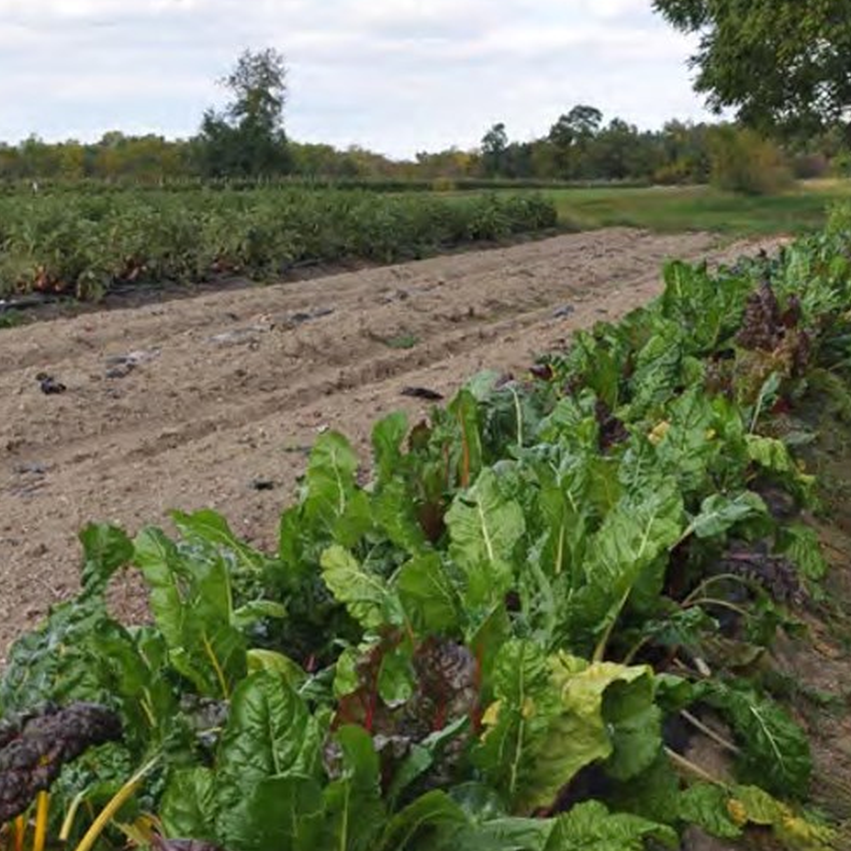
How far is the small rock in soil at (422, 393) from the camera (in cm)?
854.7
